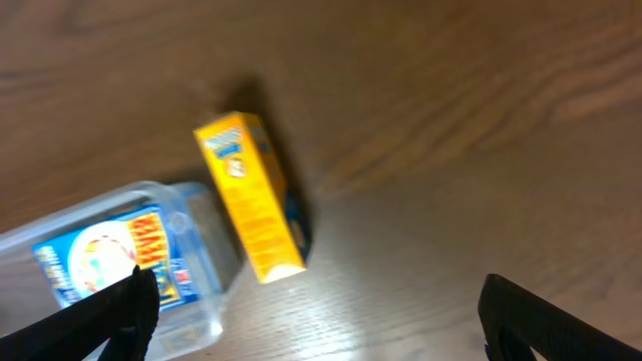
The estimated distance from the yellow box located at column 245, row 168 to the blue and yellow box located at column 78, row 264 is 20.0 centimeters.
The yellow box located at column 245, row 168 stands 5.8 centimeters high.
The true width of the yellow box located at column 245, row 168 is 5.9 centimeters.
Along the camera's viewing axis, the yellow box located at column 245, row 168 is 26.6 centimeters out.
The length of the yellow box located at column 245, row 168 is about 14.2 centimeters.
